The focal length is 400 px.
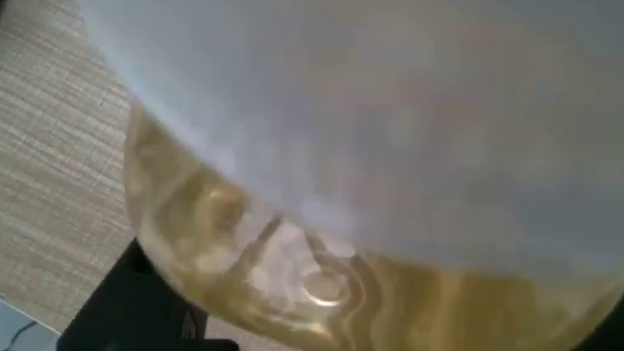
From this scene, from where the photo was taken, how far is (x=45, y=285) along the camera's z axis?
17.8cm

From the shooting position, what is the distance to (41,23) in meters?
0.205

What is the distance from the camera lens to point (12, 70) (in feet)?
0.659

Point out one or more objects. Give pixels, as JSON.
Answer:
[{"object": "jar", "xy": [356, 277]}]

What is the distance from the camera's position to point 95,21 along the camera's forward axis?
0.651 feet

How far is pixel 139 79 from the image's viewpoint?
18.9 cm

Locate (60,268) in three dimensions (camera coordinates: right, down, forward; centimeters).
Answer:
(-11.1, 4.1, 17.9)

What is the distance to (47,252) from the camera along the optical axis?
181mm

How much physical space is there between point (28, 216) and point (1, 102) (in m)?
0.061

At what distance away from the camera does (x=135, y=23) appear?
7.52 inches

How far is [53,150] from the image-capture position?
192mm

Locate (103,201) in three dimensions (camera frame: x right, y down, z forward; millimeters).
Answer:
(-96, 12, 186)

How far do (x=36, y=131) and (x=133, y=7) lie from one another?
0.249 feet

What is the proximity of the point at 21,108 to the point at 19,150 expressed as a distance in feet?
0.070

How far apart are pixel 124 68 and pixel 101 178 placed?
0.176ft
